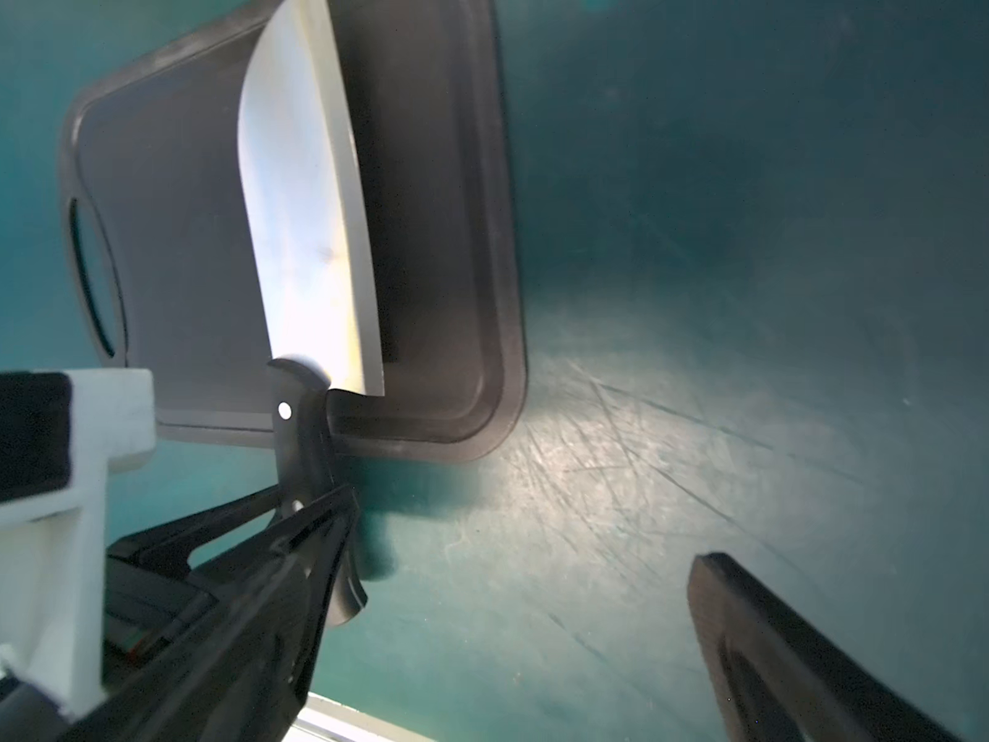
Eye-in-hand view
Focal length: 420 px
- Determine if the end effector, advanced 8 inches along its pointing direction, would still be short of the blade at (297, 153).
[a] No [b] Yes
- a
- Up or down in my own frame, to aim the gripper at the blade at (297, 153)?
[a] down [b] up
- b
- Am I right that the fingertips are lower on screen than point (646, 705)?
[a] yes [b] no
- b
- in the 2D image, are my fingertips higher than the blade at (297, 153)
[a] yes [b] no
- b
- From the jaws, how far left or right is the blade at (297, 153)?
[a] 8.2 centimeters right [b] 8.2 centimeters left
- b
